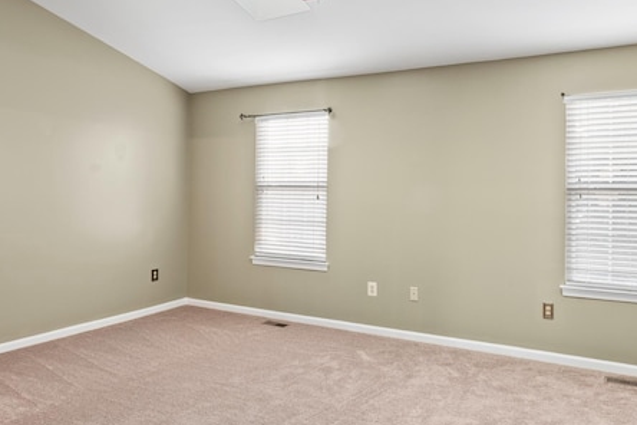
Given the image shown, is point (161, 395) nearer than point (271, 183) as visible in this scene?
Yes

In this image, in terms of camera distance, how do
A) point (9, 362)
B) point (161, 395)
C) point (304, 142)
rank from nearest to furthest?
point (161, 395) < point (9, 362) < point (304, 142)

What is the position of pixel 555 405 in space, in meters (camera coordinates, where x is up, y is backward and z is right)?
(-1.14, -2.87, 1.41)

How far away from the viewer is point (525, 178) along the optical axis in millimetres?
3651

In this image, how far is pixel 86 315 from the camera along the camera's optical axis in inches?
181

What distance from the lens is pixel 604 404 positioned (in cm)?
287

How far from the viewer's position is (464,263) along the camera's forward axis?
3938 mm

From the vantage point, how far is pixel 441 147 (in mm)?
4004

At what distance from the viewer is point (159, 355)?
392 centimetres

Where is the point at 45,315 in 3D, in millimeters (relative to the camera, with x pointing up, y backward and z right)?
(-835, -4285, -2234)

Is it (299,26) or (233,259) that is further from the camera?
(233,259)

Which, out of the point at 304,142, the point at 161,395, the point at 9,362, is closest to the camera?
the point at 161,395

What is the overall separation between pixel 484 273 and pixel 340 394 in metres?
1.53

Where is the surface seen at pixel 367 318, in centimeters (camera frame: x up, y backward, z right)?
(-94, -443, 45)

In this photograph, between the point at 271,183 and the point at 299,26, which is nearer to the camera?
the point at 299,26

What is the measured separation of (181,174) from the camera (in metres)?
5.46

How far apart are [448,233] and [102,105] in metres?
3.31

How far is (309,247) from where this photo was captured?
477cm

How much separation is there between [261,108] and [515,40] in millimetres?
2559

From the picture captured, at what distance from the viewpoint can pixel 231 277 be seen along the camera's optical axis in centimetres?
525

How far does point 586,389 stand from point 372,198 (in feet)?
7.17

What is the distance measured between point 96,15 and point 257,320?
3.01 meters

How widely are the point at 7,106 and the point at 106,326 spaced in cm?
205
